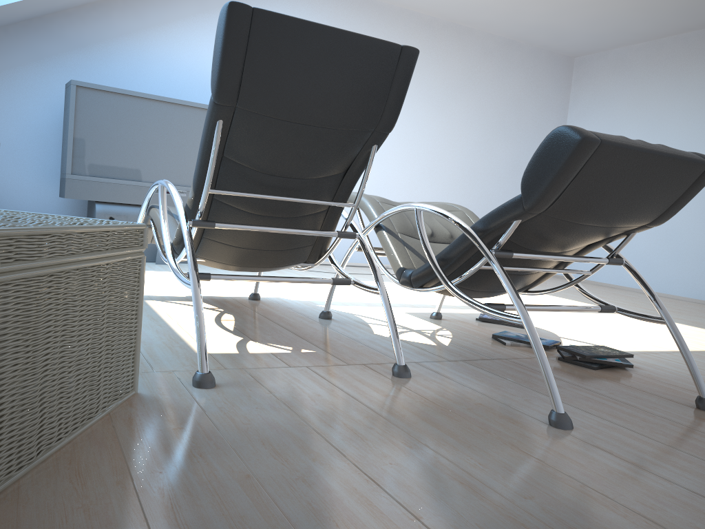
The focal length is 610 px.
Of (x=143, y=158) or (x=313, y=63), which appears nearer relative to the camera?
(x=313, y=63)

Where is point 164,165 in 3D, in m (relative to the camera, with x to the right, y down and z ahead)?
(-1.66, -0.87, 5.38)

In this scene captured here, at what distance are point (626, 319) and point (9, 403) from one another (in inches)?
172

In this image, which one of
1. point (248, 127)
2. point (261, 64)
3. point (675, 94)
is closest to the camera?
point (261, 64)

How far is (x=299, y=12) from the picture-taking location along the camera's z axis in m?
6.29

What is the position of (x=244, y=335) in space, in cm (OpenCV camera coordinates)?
(-49, 32, 277)

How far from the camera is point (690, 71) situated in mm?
6709

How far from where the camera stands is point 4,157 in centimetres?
522

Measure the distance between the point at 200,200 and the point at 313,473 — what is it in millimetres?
1352

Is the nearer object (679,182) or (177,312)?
(679,182)

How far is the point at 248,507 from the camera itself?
1.21 m

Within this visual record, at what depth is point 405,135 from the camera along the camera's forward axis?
278 inches

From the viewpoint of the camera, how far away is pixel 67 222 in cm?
153

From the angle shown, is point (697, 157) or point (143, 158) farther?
point (143, 158)

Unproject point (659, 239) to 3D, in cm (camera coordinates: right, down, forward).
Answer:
(349, -29, 694)

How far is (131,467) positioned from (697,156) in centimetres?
213

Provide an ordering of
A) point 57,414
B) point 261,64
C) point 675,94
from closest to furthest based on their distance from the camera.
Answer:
point 57,414
point 261,64
point 675,94

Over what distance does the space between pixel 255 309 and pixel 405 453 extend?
205cm

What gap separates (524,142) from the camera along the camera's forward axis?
25.9 feet

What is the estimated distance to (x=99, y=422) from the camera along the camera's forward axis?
158 centimetres

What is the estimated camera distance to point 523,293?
9.95 feet

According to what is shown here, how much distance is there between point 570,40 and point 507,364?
6.01m

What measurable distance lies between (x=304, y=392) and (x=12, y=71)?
183 inches
